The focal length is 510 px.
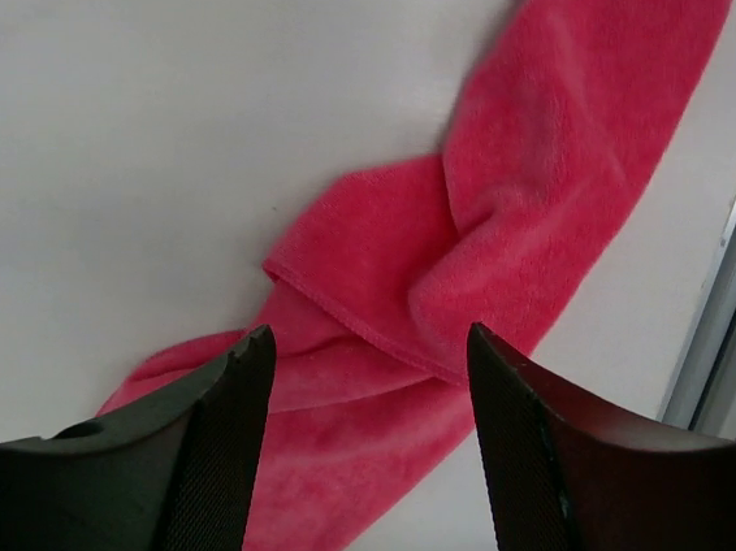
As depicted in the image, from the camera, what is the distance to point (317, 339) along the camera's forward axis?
0.880 feet

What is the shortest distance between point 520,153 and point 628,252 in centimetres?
9.0

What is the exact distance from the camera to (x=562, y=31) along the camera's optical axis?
0.21 meters

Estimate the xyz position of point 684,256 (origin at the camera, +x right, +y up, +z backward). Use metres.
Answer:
(0.169, 0.010, -0.267)

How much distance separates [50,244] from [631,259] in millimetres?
308

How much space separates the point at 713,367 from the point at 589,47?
0.20 m

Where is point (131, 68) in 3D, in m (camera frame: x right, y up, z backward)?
(-0.111, 0.098, -0.240)

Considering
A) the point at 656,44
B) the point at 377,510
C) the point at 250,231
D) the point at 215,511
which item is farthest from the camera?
the point at 377,510

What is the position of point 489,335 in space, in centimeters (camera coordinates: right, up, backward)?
(3.4, -1.7, -14.0)

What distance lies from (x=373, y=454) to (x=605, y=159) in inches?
7.77

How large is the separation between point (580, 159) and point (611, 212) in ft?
0.10

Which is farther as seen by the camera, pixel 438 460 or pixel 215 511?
pixel 438 460

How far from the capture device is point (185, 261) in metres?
0.27

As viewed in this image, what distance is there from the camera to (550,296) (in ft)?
0.81

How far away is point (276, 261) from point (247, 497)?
14.7cm

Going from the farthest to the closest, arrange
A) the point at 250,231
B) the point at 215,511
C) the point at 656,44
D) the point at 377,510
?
1. the point at 377,510
2. the point at 250,231
3. the point at 656,44
4. the point at 215,511

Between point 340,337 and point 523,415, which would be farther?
point 340,337

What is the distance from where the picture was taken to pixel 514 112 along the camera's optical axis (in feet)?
0.74

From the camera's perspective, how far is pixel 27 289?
10.88 inches

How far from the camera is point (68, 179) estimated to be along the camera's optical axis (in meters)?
0.26

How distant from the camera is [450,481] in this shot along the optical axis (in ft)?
1.03

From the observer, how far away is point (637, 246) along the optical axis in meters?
0.27
